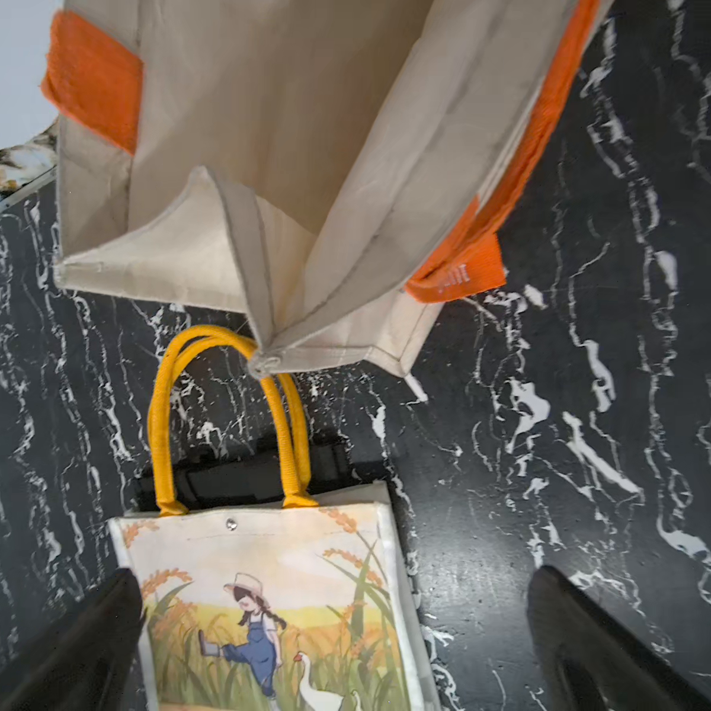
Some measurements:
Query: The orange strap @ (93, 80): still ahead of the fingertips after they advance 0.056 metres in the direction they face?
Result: yes
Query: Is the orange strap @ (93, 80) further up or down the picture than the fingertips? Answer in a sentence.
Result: The orange strap @ (93, 80) is further up in the picture.
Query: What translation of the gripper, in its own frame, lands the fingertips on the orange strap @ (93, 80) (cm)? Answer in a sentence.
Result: The hand-frame displacement from the fingertips to the orange strap @ (93, 80) is 10.3 centimetres to the left, 11.2 centimetres up and 13.5 centimetres forward.
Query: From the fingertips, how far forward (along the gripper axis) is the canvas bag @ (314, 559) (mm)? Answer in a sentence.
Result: Measured along the approach axis, the fingertips are short of the canvas bag @ (314, 559) by 192 millimetres.
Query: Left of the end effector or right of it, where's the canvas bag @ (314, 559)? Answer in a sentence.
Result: In the photo, the canvas bag @ (314, 559) is found to the left of the gripper.
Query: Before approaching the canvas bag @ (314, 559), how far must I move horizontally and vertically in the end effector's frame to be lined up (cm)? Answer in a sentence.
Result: The sideways and vertical offset from the gripper's axis to the canvas bag @ (314, 559) is 2.2 centimetres to the left and 23.1 centimetres down.
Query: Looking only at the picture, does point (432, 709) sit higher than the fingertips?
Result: No.
